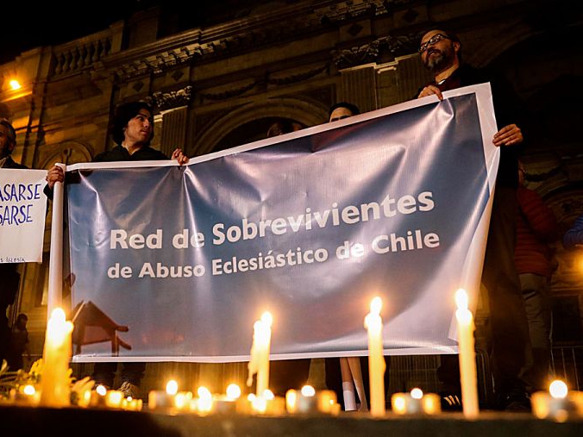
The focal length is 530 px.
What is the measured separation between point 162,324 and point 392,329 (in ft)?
4.44

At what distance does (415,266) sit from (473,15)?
324 inches

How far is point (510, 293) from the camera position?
2913mm

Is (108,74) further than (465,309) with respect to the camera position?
Yes

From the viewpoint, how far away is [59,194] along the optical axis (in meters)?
3.59

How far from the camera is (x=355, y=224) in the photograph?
2.95 metres

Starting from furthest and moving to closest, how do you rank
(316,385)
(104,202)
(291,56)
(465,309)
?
(291,56) > (316,385) > (104,202) > (465,309)

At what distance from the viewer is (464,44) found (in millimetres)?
9653

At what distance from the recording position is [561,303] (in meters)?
9.54

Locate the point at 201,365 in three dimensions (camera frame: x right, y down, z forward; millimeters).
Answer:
(-1569, 2550, 9131)

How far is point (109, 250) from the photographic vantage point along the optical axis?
336 centimetres

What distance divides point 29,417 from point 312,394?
0.64 meters

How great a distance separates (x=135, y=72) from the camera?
12.2 m

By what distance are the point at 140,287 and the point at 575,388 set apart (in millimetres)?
7294

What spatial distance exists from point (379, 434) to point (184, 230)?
2.63 m

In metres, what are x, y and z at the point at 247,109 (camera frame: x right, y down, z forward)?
(-0.94, -2.29, 11.16)

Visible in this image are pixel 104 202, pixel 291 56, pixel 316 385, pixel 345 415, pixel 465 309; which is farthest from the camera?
pixel 291 56

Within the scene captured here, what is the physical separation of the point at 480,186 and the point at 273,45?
30.3ft

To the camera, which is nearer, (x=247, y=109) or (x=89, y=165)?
(x=89, y=165)

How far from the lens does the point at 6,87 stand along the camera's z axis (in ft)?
45.7

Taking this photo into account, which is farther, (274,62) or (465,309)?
(274,62)

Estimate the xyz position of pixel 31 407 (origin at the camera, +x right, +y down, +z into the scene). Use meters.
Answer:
(-0.50, 0.36, 0.98)

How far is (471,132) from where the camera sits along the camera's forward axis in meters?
2.94
